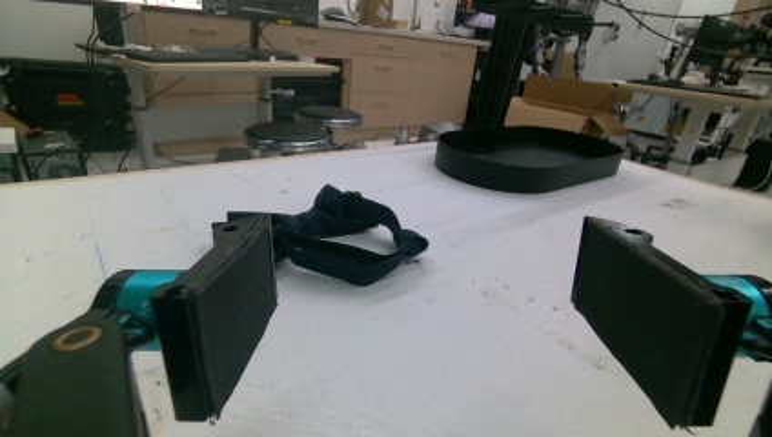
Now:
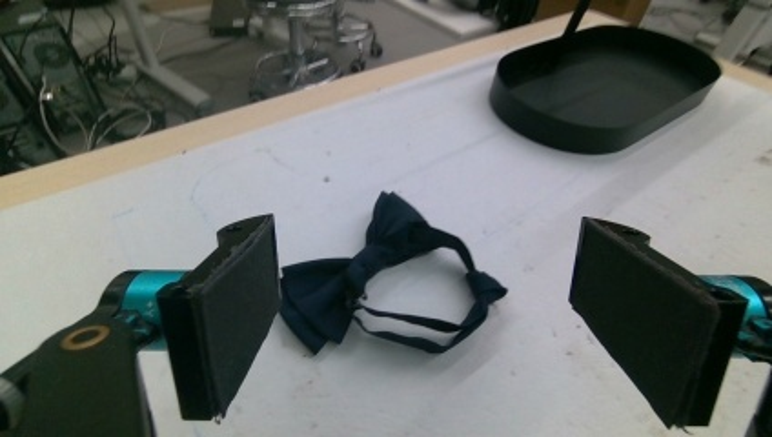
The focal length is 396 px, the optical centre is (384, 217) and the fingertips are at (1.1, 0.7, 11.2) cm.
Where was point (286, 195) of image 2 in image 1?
[248, 197]
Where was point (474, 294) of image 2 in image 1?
[397, 245]
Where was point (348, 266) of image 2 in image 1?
[288, 219]
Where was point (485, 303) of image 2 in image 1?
[407, 249]
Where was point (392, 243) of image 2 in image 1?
[329, 210]
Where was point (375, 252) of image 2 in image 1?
[313, 213]
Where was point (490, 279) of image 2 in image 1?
[413, 233]
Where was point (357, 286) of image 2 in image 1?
[293, 230]
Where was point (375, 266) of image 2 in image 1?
[312, 224]
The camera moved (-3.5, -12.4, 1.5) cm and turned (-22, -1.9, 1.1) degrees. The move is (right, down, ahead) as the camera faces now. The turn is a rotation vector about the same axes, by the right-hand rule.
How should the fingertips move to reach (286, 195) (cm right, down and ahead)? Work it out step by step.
Match in image 1: (248, 197)
Lens distortion: small
With the camera's turn undone = (248, 197) rotated by (22, 1.9, -1.1) degrees = (248, 37)
Parallax in y = 37 − 195 = -158 px
Pixels from centre = 37 − 217 = -180 px
Depth = (focal length × move down − pixels from centre × move ahead) ÷ parallax = (396 × (-12.4) − (-180) × 1.5) ÷ (-158) = (-4910.4 − (-270)) ÷ (-158) = -4640.4 ÷ (-158) = 29.4 cm
Right of the camera = (x − centre x) × depth ÷ focal length = (286 − 384) × 29.4 ÷ 396 = -7.3 cm
Down from the camera = (y − centre y) × depth ÷ focal length = (195 − 217) × 29.4 ÷ 396 = -1.6 cm
Offset = (right, down, depth) − fingertips = (-7.3, -1.6, 29.4) − (1.1, 0.7, 11.2) = (-8.4, -2.3, 18.2) cm
Would closing now pinch that exact spot? no
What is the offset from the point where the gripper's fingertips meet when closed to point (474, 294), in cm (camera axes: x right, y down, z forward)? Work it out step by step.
Match in image 1: (397, 245)
Lens distortion: small
With the camera's turn undone = (397, 245) rotated by (22, 1.9, -1.1) degrees = (410, 88)
Parallax in y = 88 − 294 = -206 px
Pixels from centre = 88 − 217 = -129 px
Depth = (focal length × move down − pixels from centre × move ahead) ÷ parallax = (396 × (-12.4) − (-129) × 1.5) ÷ (-206) = (-4910.4 − (-193.5)) ÷ (-206) = -4716.9 ÷ (-206) = 22.9 cm
Right of the camera = (x − centre x) × depth ÷ focal length = (474 − 384) × 22.9 ÷ 396 = 5.2 cm
Down from the camera = (y − centre y) × depth ÷ focal length = (294 − 217) × 22.9 ÷ 396 = 4.5 cm
Offset = (right, down, depth) − fingertips = (5.2, 4.5, 22.9) − (1.1, 0.7, 11.2) = (4.1, 3.8, 11.7) cm
Would closing now pinch that exact spot? no
